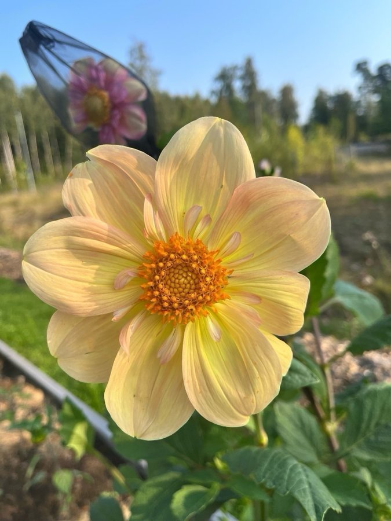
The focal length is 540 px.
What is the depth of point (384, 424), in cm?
22.8
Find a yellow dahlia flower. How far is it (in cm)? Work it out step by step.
Position in the image: (178, 277)
Edges: (134, 435), (220, 120)
Apparent size = √((220 - 134)² + (435 - 120)²) = 327 px
Actual size ≈ 10.1 cm
Distance = focal length × actual size / apparent size = 540 × 10.1 / 327 = 16.7 cm
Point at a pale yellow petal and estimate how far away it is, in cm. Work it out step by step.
Position in the image: (148, 385)
Edges: (148, 316), (149, 439)
Apparent size = √((149 - 148)² + (439 - 316)²) = 123 px
Actual size ≈ 3.8 cm
Distance = focal length × actual size / apparent size = 540 × 3.8 / 123 = 16.7 cm
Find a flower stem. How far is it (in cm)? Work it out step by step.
Position in the image: (331, 399)
Edges: (313, 318), (341, 472)
Apparent size = √((341 - 313)² + (472 - 318)²) = 157 px
Actual size ≈ 7.5 cm
Distance = focal length × actual size / apparent size = 540 × 7.5 / 157 = 25.8 cm
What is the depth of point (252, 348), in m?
0.162
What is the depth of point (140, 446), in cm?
24.9
